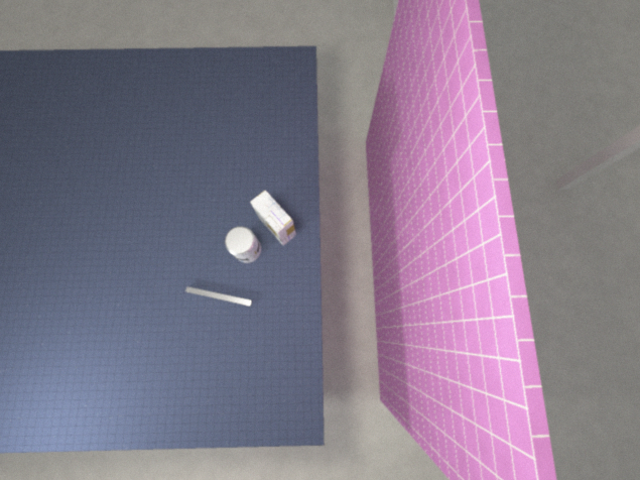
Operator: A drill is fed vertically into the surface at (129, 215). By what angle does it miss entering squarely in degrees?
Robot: 0
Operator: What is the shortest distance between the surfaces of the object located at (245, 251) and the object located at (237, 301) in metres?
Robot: 0.097
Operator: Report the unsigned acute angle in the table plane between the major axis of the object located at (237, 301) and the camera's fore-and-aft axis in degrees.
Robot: 77
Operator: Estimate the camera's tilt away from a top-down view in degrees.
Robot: 15
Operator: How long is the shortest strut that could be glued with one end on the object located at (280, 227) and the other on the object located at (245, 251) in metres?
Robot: 0.044
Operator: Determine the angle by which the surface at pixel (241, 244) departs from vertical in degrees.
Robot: 90
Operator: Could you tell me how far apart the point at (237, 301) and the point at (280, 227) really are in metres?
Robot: 0.239
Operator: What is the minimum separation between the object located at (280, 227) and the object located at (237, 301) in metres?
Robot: 0.173
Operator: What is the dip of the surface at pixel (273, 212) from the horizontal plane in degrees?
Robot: 0
